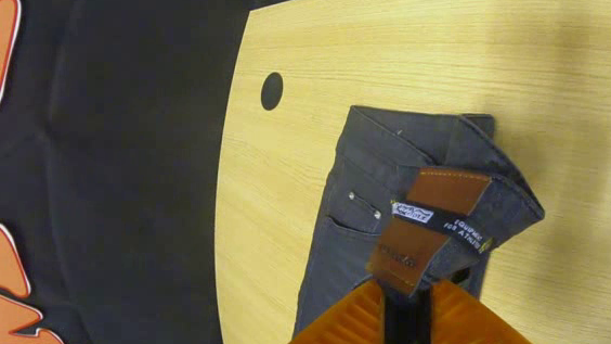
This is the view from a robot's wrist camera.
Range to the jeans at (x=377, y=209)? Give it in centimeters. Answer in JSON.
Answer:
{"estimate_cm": 31.9}
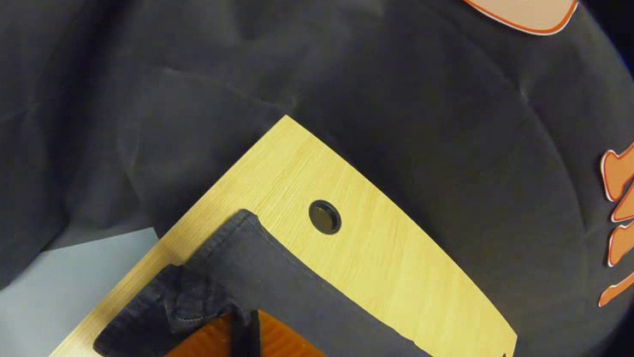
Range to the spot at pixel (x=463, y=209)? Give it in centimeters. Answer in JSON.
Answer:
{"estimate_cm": 44.8}
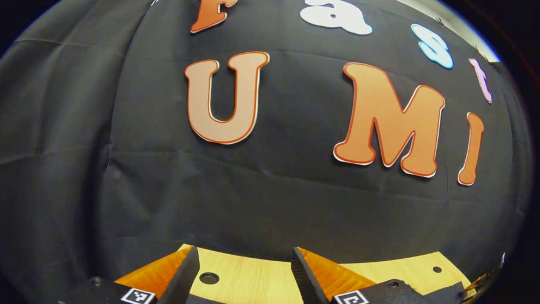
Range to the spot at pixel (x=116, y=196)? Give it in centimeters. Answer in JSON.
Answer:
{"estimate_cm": 48.6}
